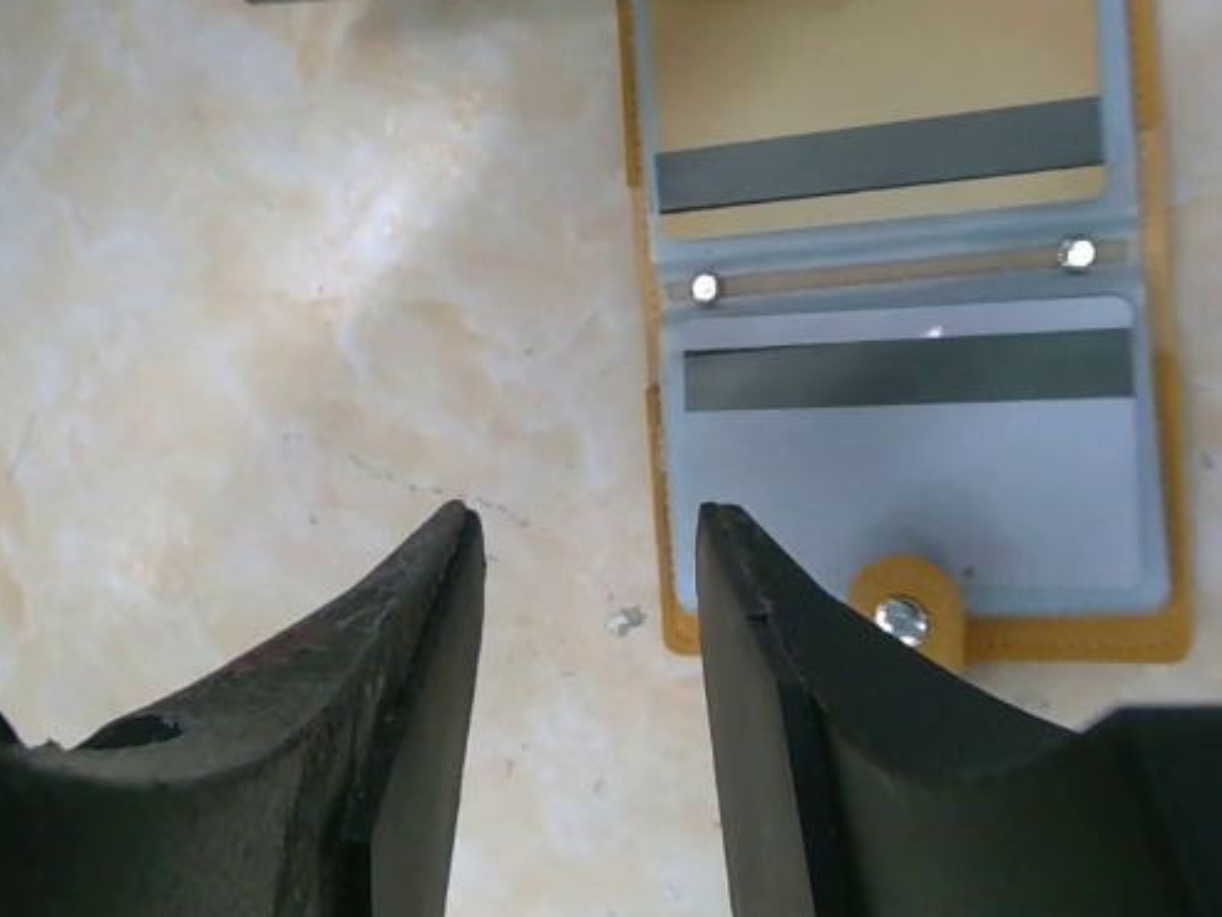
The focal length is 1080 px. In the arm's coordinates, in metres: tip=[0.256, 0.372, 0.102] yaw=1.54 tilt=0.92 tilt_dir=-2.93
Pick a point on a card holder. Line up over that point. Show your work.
Card holder: pixel (895, 105)
Where the gripper would land: (714, 477)
Offset right in the image ≈ 0.037 m
Offset up in the image ≈ 0.072 m
Image right, in the arm's axes = (cos(yaw), sin(yaw)) = (cos(1.54), sin(1.54)) = (0.031, 1.000)
Image up, in the arm's axes = (-sin(yaw), cos(yaw)) = (-1.000, 0.031)
Move = offset right × image right + offset up × image up = 0.037 × (0.031, 1.000) + 0.072 × (-1.000, 0.031) = (-0.071, 0.039) m
Goal = tip + move = (0.256, 0.372) + (-0.071, 0.039) = (0.185, 0.411) m
Distance to move = √((-0.071)² + 0.039²) = 0.081 m
Lined up already (within 0.02 m)? 0.081 ≥ 0.02, so no
